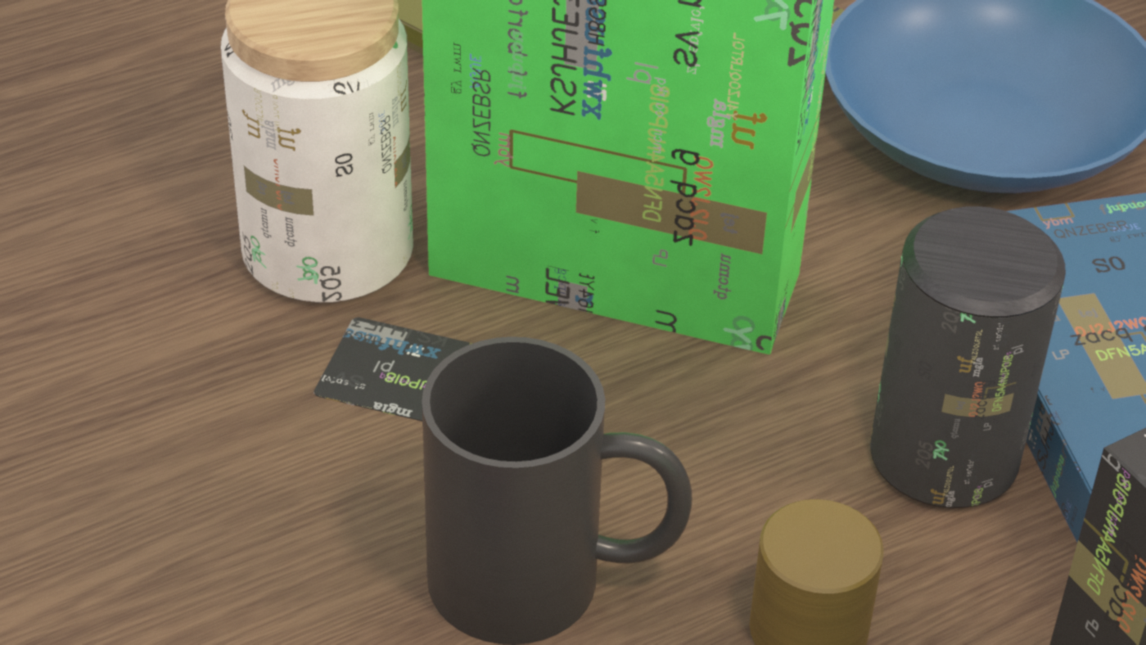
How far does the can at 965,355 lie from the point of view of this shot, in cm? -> ~90.6 cm
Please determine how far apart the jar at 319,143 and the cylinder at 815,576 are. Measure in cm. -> ~29.3 cm
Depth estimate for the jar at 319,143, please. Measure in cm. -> ~98.5 cm
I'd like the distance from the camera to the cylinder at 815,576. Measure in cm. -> ~87.4 cm
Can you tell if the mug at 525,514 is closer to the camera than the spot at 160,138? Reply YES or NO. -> YES
